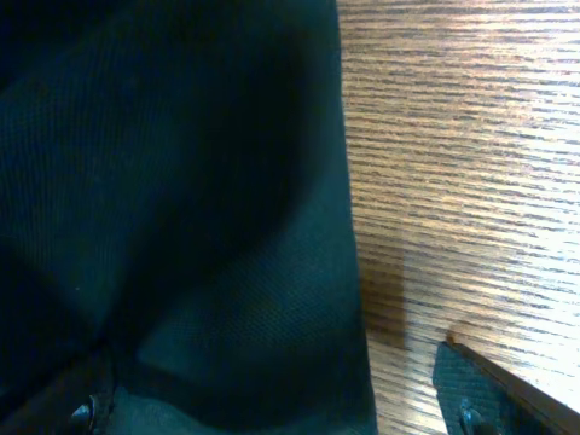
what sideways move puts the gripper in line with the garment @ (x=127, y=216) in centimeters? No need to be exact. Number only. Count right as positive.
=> -4
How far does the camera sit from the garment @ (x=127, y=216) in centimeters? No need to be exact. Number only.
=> 9
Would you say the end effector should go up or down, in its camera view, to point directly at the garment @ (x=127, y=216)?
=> up
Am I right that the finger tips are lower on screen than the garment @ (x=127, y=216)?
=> yes
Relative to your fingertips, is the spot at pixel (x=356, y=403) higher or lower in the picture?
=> lower
